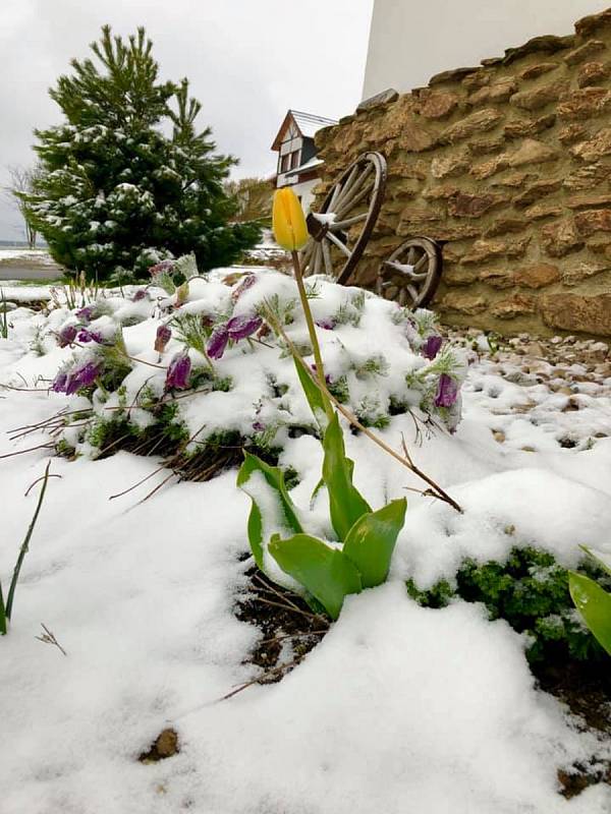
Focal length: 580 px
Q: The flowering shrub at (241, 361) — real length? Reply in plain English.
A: That's around 48.3 cm.
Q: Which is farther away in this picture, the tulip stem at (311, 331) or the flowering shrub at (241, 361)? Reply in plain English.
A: Looks like the flowering shrub.
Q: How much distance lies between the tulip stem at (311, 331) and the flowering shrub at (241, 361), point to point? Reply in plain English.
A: It's about 29.9 cm.
